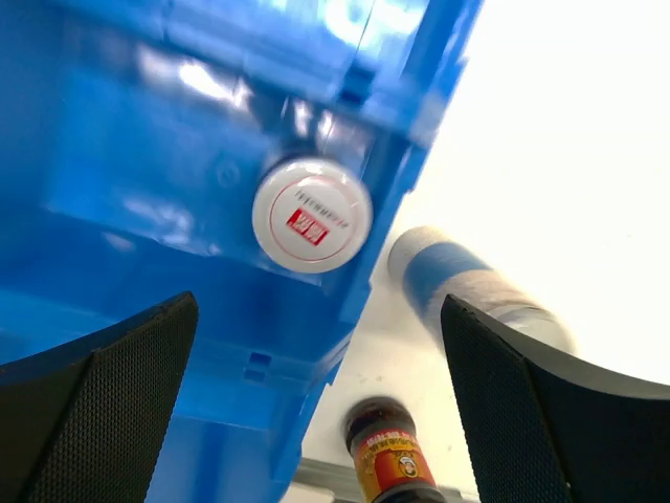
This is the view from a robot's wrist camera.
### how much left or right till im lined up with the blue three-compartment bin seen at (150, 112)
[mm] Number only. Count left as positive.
+118

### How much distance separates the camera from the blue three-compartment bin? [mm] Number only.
271

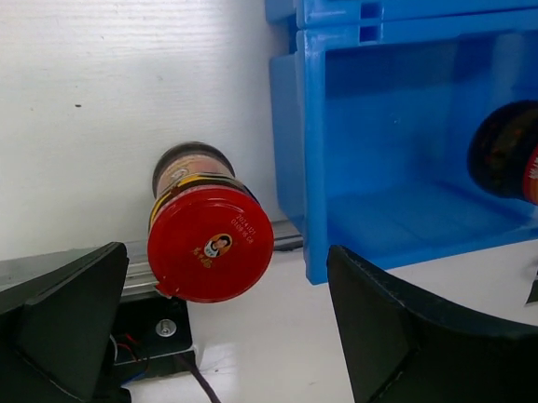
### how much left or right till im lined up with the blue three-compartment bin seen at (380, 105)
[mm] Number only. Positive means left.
-128

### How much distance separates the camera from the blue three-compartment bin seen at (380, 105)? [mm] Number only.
316

